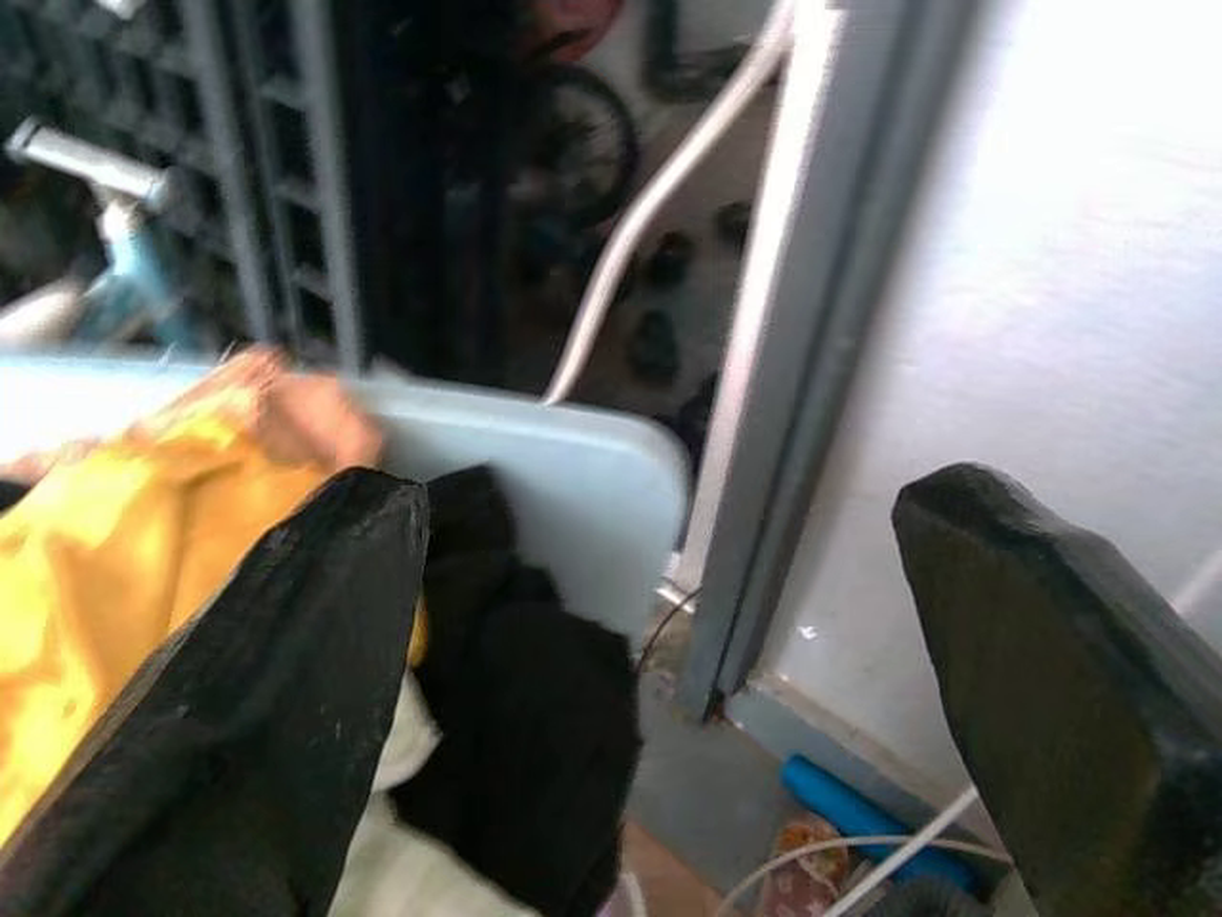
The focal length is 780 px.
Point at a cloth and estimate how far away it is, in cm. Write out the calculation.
Pixel: (527, 688)
Endpoints: (419, 680), (635, 707)
Apparent size = √((635 - 419)² + (707 - 680)²) = 218 px
True size ≈ 9.0 cm
Depth = focal length × true size / apparent size = 780 × 9.0 / 218 = 32.2 cm
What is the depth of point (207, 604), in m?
0.069
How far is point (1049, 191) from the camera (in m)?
0.531
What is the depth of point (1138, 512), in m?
0.575
